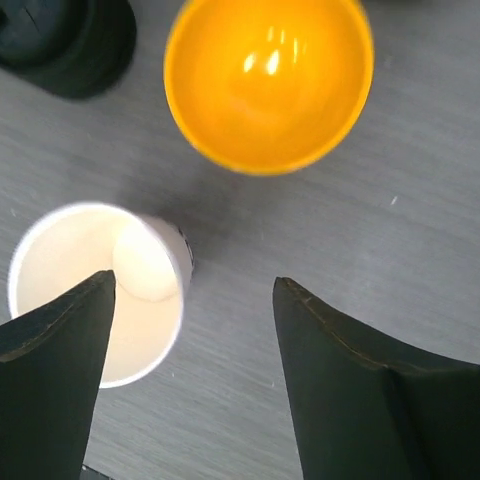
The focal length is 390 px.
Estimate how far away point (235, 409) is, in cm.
29.8
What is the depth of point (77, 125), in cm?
28.9
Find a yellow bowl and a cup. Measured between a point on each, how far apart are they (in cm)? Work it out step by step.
Yellow bowl: at (268, 77), depth ≈ 24.3 cm
Cup: at (79, 240), depth ≈ 21.2 cm
Difference across the image ≈ 14.8 cm
Depth difference = 24.3 - 21.2 = 3.1 cm
Total distance = √(difference across the image² + depth difference²) = √(14.8² + 3.1²) = 15.1 cm
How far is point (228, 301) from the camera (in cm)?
28.9
